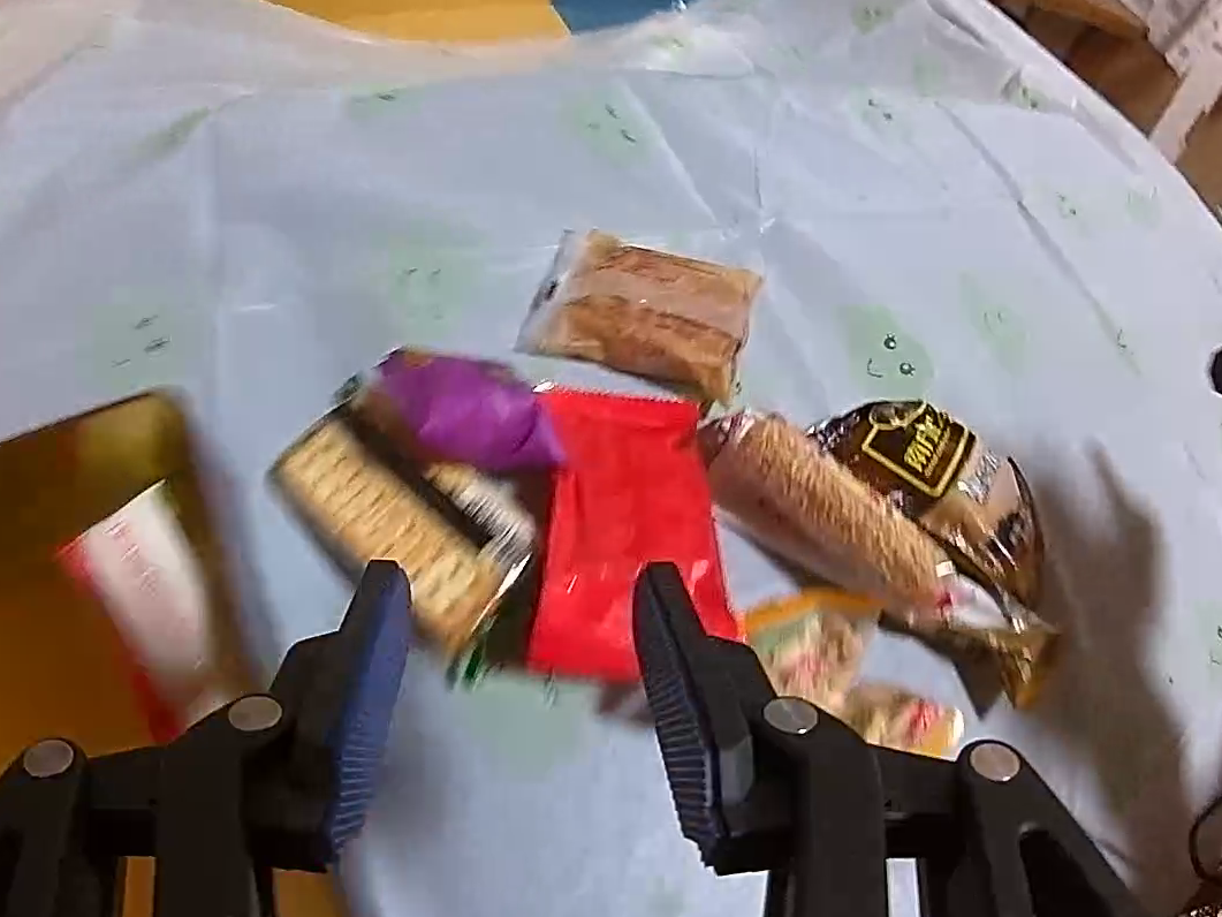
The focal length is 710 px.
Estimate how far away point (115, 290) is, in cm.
28.8
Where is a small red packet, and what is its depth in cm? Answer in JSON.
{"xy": [635, 502], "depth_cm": 22.5}
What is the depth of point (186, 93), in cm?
36.8
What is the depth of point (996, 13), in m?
0.63
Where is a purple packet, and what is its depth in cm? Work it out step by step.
Position in the image: (475, 414)
Edge pixels: (383, 397), (552, 427)
Size in pixels = sqrt((552 - 383)^2 + (427 - 397)^2) = 172 px
Actual size: about 5.8 cm
Depth = focal length * actual size / size in pixels = 710 * 5.8 / 172 = 23.9 cm
